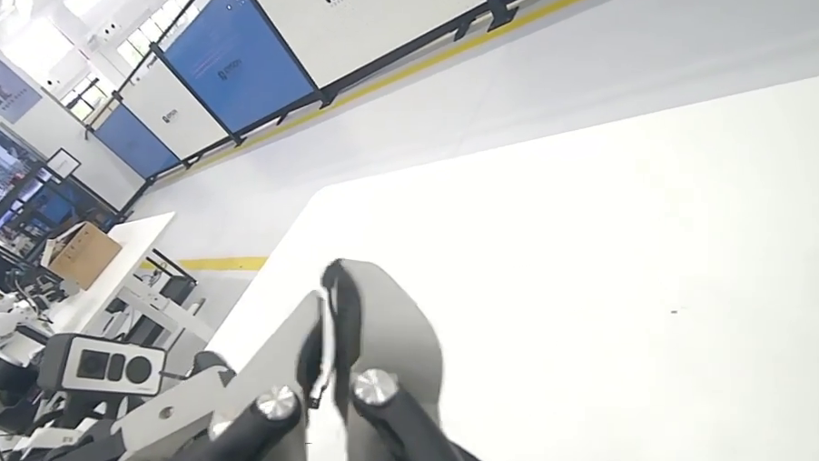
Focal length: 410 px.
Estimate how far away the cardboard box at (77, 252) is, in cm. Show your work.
Actual size ~ 22.3 cm
Endpoints: (60, 275), (97, 227)
Size in pixels = sqrt((97 - 60)**2 + (275 - 227)**2) = 61 px
Depth = focal length * actual size / size in pixels = 410 * 22.3 / 61 = 149.9 cm
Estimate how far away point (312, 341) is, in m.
0.111
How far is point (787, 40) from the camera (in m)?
1.135
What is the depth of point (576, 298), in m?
0.320
